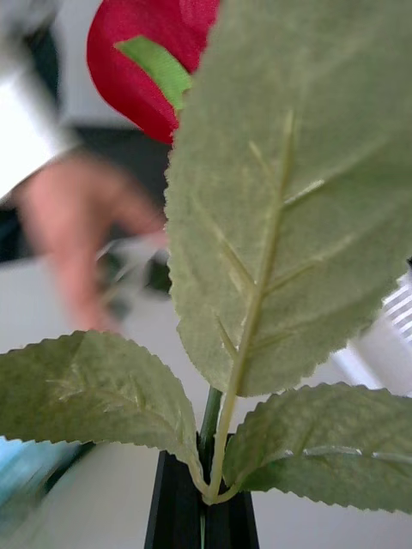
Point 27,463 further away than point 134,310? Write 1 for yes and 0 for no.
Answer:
0
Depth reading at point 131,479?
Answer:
around 43.7 cm
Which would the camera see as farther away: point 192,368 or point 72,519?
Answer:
point 192,368
